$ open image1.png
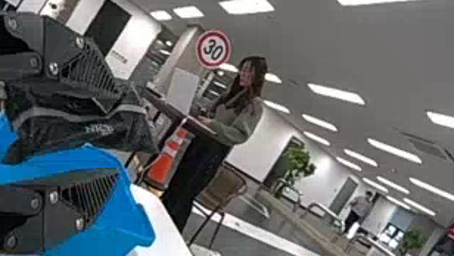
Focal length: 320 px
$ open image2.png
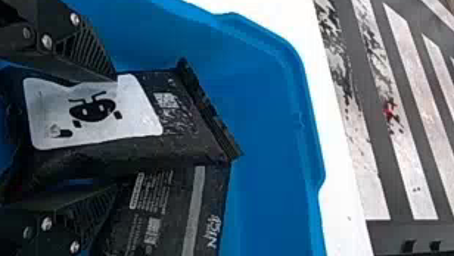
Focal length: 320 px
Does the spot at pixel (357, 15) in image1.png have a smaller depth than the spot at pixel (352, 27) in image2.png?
No.
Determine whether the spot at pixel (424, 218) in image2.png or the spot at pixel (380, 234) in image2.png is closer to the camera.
The spot at pixel (380, 234) in image2.png.
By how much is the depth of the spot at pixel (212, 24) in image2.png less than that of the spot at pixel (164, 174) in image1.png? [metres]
2.99 m.
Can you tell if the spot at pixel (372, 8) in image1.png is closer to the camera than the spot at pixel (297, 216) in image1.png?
Yes.
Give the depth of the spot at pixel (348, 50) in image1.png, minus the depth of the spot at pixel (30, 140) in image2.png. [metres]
3.85 m.
